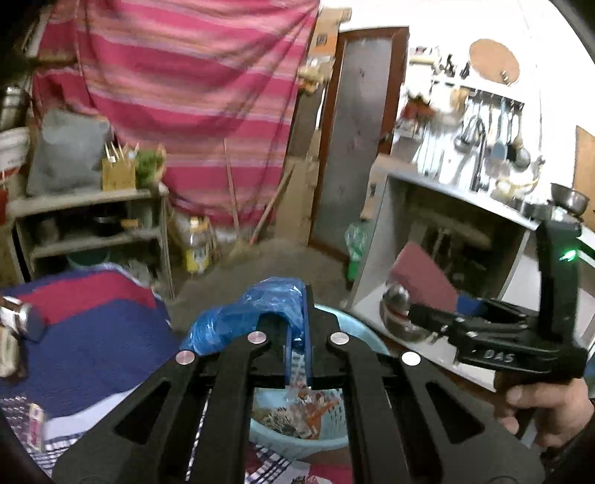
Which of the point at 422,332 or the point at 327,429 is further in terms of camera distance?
the point at 422,332

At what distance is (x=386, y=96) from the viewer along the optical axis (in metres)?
1.234

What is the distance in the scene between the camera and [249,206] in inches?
64.77

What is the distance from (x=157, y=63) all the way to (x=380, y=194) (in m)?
1.313

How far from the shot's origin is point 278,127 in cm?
156.2

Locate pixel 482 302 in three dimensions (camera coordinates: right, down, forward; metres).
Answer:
(0.185, 0.065, 0.167)

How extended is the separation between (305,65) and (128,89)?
4.304ft

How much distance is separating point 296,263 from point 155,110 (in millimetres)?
1353

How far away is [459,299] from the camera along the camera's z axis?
184 millimetres

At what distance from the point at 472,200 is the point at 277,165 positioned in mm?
1407

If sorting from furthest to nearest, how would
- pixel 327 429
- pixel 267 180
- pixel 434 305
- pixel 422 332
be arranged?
pixel 267 180, pixel 422 332, pixel 327 429, pixel 434 305

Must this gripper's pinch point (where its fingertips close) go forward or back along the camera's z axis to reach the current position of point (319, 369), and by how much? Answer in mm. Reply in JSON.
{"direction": "back", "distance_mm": 63}

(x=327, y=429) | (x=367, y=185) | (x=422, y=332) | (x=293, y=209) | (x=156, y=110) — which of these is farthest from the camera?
(x=293, y=209)

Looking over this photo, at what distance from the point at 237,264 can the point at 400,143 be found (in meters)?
1.297

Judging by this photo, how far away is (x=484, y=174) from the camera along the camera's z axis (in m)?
0.822

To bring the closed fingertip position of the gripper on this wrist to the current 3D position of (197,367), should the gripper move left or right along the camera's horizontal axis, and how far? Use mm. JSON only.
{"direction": "left", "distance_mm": 33}

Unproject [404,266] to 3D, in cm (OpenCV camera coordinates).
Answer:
(8.7, 2.3, 17.2)

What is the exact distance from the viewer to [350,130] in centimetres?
148.9

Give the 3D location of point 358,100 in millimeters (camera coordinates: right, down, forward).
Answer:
(433, -973, 1389)

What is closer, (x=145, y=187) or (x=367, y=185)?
(x=145, y=187)

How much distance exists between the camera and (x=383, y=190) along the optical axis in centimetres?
79.6

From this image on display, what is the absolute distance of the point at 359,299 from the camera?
1016mm

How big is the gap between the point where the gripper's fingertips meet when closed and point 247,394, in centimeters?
7.8

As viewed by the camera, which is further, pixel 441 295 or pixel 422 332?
pixel 422 332

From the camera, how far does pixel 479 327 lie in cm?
10.3

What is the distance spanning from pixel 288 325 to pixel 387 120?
153.4 centimetres

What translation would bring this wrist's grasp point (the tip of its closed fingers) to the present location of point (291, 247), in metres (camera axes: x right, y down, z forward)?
(-0.048, 0.046, 1.711)
